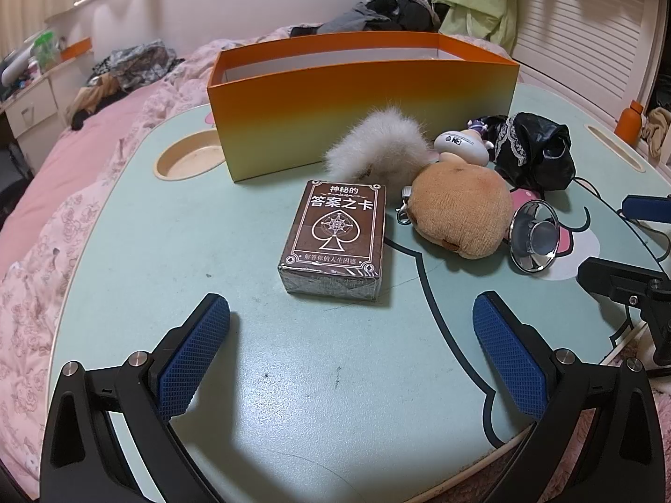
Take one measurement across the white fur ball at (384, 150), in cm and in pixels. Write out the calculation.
Actual size ≈ 4.3 cm
Endpoints: (356, 182), (413, 119)
Size in the image = √((413 − 356)² + (182 − 119)²) = 85 px
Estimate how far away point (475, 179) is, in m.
0.123
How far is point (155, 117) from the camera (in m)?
0.542
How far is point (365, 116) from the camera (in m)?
0.171
